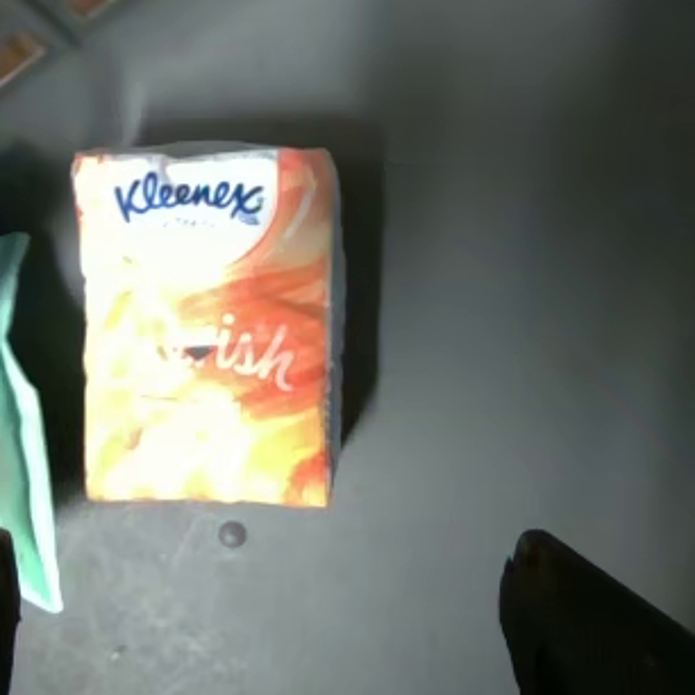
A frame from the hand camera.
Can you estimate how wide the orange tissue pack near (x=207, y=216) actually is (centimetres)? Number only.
5.3

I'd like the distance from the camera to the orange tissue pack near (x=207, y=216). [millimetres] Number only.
149

